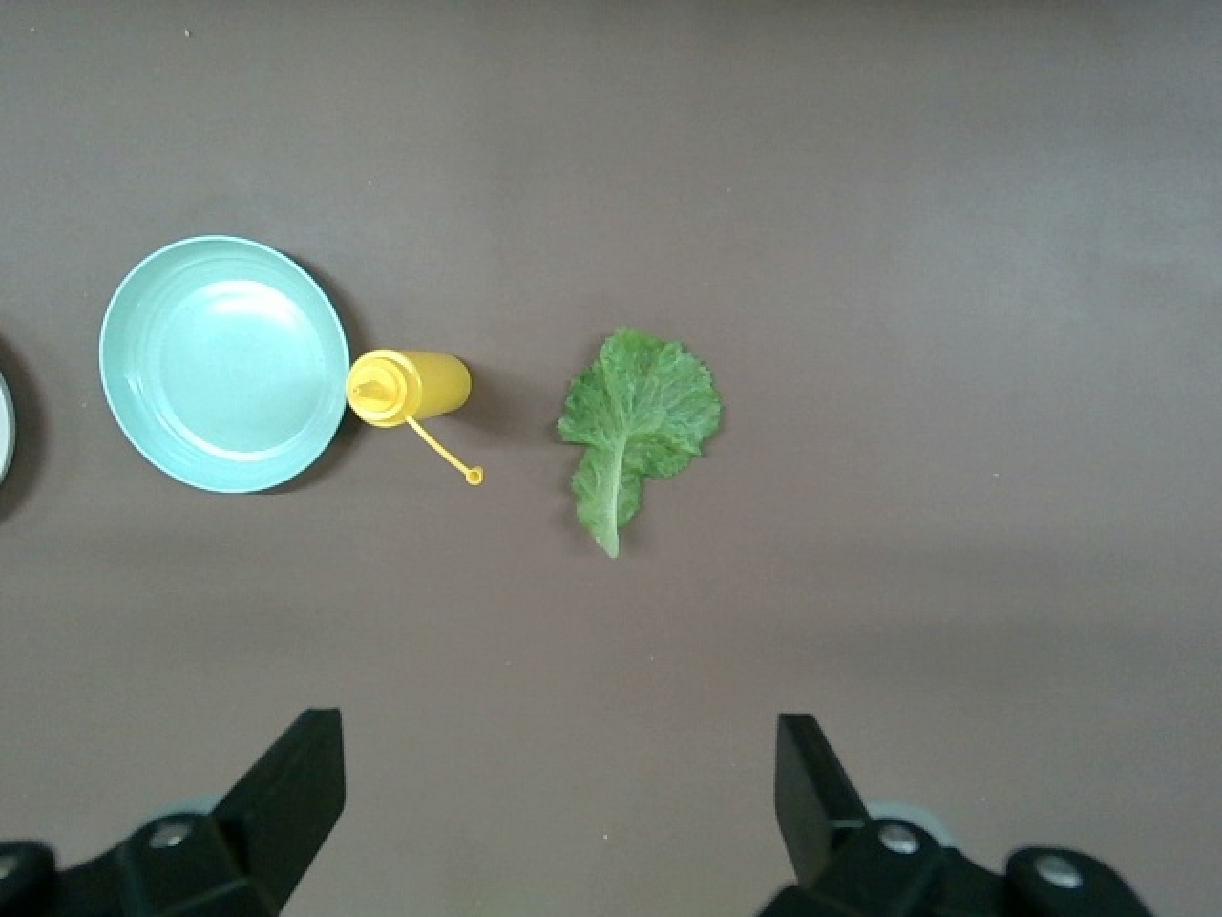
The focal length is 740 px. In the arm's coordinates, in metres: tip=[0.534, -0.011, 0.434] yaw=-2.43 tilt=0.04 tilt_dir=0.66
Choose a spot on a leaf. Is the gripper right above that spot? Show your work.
Leaf: at (642, 411)
Spot straight below the gripper: (619, 478)
Gap right in the image: about 0.018 m
Gap up in the image: about 0.052 m
Image right, in the arm's axes = (cos(yaw), sin(yaw)) = (cos(-2.43), sin(-2.43)) = (-0.757, -0.653)
Image up, in the arm's axes = (-sin(yaw), cos(yaw)) = (0.653, -0.757)
Move = gap right * image right + gap up * image up = 0.018 * (-0.757, -0.653) + 0.052 * (0.653, -0.757) = (0.020, -0.051) m
Target = tip + move = (0.534, -0.011) + (0.020, -0.051) = (0.554, -0.062) m
Distance to move = sqrt(0.020^2 + (-0.051)^2) = 0.055 m
Lined up (within 0.02 m)? 0.055 >= 0.02, so no
